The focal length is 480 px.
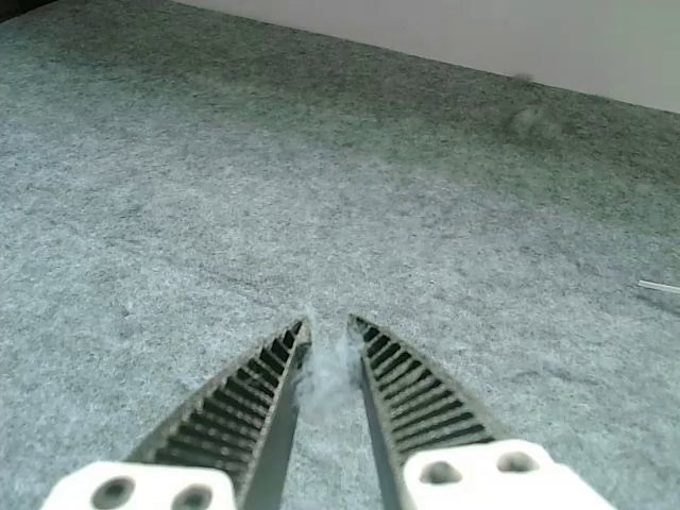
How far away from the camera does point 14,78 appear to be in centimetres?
37.5

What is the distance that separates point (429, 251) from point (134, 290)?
159mm

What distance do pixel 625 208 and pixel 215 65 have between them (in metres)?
0.330

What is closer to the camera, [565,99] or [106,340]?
[106,340]

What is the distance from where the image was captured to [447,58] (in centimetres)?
43.2

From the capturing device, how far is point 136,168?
0.308 m

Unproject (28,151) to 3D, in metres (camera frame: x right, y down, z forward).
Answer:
(-0.204, -0.068, 0.314)

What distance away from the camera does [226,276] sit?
0.252 meters

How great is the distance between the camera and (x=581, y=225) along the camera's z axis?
293 mm

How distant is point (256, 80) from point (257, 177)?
0.126 metres

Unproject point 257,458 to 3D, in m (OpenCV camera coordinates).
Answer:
(-0.014, 0.034, 0.081)

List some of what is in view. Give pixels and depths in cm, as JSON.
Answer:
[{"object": "grey carpet", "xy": [320, 170], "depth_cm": 31.7}]

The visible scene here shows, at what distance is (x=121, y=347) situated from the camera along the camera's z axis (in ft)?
0.722

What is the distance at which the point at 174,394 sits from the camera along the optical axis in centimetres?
20.6

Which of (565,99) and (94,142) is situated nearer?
(94,142)

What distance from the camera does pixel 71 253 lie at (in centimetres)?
25.7

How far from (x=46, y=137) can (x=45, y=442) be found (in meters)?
0.220

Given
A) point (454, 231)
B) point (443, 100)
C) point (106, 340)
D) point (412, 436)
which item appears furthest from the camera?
point (443, 100)
